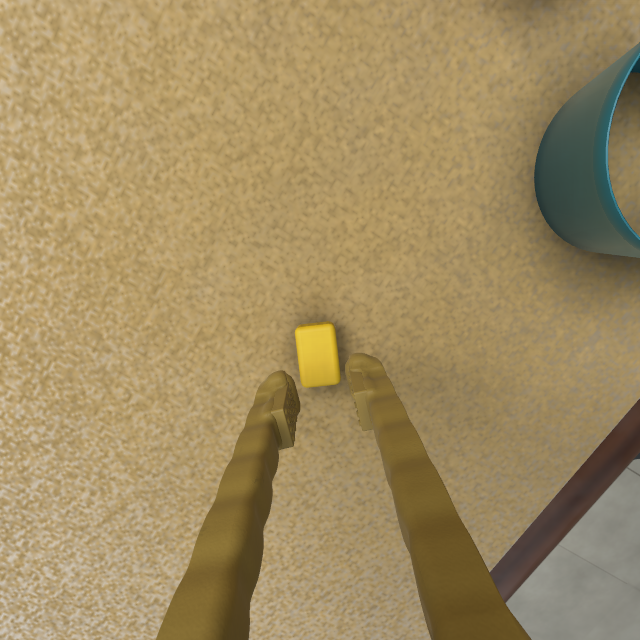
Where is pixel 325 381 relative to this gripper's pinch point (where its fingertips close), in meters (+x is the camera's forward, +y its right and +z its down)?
(0.036, 0.002, 0.004)

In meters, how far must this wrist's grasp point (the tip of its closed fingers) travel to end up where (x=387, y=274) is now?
0.09

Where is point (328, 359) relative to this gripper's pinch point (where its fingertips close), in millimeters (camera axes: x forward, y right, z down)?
(35, 4, -10)

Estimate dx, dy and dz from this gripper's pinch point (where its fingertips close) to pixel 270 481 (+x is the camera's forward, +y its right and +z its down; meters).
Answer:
(-0.062, -0.018, 0.019)

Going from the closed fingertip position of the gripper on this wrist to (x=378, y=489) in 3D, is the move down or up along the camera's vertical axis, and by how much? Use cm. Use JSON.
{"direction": "down", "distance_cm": 9.4}

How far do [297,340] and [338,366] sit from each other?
31 mm

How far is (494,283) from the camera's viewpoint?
21.7cm

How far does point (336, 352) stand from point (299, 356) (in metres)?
0.02

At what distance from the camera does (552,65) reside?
0.629 feet

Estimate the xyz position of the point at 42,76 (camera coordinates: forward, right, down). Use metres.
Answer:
(0.191, -0.162, -0.143)

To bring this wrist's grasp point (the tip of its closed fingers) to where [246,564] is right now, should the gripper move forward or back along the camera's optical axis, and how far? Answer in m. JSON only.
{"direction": "back", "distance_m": 0.095}

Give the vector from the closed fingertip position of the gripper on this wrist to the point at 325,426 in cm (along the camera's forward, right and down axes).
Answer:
(6.6, 0.3, 4.2)

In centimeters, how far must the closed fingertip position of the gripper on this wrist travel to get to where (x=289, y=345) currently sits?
6.1

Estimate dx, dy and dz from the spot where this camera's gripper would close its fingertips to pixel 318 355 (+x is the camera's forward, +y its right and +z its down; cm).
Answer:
(3.5, -0.2, -1.2)

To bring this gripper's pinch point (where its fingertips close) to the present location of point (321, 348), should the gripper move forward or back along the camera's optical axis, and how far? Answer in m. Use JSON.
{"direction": "forward", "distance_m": 0.034}

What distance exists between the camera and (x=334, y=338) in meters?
0.20

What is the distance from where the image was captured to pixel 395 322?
222mm

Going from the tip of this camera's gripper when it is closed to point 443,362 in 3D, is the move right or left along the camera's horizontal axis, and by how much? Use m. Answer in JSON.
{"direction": "right", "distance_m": 0.085}

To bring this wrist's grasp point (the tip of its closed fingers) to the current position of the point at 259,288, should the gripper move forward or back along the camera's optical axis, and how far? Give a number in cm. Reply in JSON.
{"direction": "forward", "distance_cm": 4.6}

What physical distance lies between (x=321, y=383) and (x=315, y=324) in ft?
0.12
